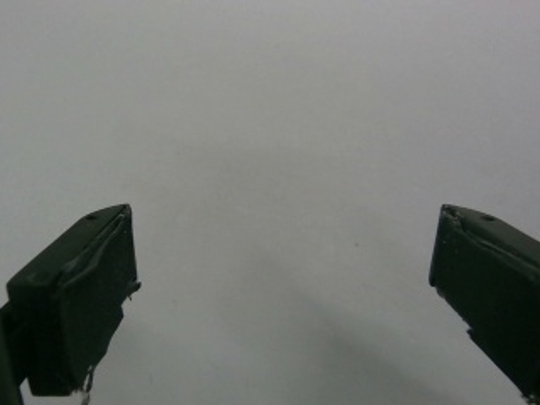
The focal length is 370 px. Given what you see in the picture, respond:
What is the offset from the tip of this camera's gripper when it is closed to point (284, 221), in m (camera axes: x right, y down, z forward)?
(0.003, 0.002, 0.043)

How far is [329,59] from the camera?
0.218m

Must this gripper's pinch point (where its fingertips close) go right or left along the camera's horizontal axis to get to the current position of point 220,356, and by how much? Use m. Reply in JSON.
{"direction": "left", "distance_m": 0.020}

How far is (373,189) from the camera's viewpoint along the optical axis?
0.549 feet

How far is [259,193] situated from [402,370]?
0.286ft

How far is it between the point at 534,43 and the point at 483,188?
0.134 m

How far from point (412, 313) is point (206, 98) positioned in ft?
0.465

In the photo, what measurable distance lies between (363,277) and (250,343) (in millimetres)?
50

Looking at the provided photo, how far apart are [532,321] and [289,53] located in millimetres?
191

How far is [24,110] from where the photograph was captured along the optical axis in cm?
18.5

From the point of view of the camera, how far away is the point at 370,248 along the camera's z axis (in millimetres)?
151

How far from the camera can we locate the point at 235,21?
0.776 ft

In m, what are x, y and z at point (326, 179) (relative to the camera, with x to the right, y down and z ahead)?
(0.026, -0.010, 0.169)

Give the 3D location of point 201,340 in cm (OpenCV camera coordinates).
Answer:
(-2.4, 4.9, 12.8)

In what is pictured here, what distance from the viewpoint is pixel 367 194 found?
16.6 cm

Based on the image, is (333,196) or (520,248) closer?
(520,248)

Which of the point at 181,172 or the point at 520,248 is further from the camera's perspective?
the point at 181,172

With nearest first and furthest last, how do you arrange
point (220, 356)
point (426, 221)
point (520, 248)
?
point (520, 248), point (220, 356), point (426, 221)

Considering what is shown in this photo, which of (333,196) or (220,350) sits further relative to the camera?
(333,196)

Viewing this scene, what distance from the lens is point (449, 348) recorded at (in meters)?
0.132

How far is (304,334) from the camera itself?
131 mm

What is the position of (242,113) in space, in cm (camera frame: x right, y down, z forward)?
(-1.5, -4.6, 19.0)

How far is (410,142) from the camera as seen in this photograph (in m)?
0.184

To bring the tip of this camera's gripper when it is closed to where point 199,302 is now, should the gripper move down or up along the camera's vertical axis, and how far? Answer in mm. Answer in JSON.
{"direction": "down", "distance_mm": 31}

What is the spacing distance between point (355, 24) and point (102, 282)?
0.753 ft

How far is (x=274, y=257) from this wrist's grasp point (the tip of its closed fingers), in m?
0.038

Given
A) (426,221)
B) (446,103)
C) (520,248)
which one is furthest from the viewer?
(446,103)
